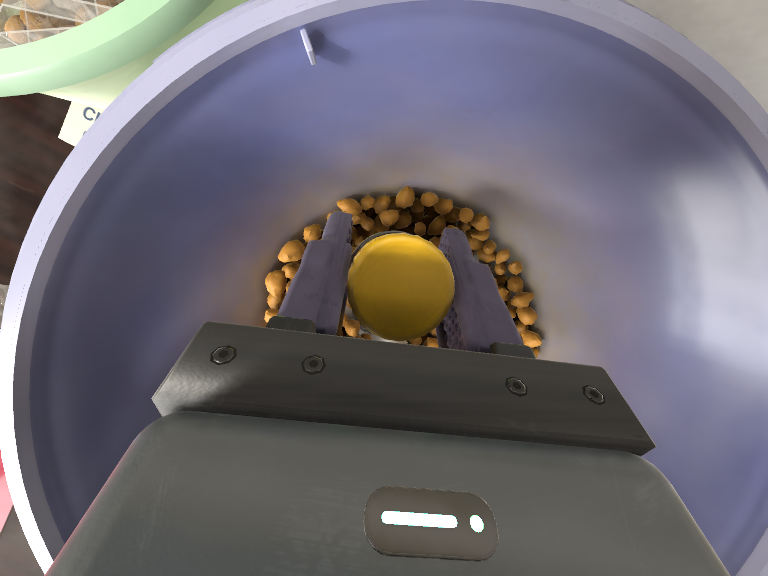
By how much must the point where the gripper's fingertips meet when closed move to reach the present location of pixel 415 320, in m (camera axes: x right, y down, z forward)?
(0.006, 0.033, -0.046)

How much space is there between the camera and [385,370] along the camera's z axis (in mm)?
63

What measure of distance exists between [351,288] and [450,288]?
3.4 centimetres

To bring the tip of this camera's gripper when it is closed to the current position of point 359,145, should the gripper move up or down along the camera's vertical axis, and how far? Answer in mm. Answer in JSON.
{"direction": "up", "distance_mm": 39}

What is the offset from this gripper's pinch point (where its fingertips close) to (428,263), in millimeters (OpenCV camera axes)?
(10, 13, -49)

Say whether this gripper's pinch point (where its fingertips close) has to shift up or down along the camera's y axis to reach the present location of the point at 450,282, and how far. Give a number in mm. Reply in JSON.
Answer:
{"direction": "down", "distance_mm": 20}

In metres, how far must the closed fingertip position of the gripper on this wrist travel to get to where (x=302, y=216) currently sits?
0.055

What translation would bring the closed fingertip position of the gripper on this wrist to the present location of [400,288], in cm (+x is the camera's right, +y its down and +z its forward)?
(0.1, 2.2, -4.8)

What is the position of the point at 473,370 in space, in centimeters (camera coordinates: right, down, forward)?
(2.0, 1.8, 6.6)

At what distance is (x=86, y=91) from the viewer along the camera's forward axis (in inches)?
5.14

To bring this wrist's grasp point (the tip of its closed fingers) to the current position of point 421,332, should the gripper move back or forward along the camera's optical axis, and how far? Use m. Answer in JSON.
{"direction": "back", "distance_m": 0.046}

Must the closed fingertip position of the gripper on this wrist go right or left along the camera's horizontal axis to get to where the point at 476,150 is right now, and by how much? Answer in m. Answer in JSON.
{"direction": "right", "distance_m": 0.036}

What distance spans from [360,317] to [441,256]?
0.114 feet

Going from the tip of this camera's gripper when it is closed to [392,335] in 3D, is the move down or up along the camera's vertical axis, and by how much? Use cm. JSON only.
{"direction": "down", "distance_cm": 3.8}

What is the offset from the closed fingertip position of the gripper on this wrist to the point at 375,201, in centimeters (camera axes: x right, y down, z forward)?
(-1.0, -3.2, 3.4)

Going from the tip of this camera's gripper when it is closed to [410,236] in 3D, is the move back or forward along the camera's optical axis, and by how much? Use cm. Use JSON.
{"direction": "back", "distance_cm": 5.1}

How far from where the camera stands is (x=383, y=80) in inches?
3.72

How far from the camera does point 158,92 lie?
0.223ft

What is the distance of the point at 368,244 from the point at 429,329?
0.037m

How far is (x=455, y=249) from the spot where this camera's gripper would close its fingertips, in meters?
0.035
